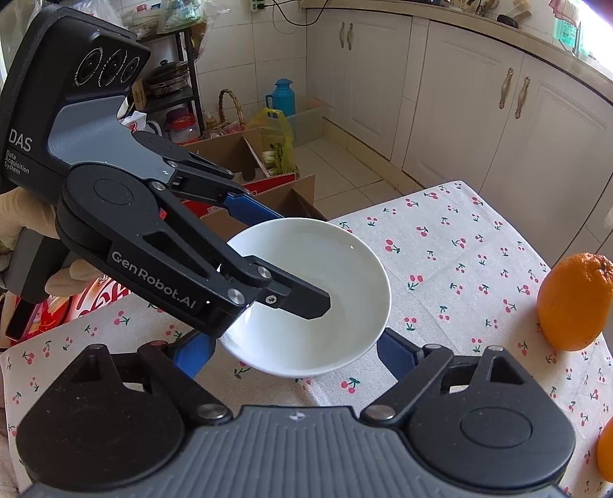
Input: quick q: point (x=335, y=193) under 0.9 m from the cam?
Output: no
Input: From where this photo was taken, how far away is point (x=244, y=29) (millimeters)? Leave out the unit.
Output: 1110
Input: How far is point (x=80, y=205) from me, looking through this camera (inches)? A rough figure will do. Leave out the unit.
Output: 3
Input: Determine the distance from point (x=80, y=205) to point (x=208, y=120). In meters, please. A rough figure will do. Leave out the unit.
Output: 1.22
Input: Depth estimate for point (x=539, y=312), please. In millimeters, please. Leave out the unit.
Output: 188
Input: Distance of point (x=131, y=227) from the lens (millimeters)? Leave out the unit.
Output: 85
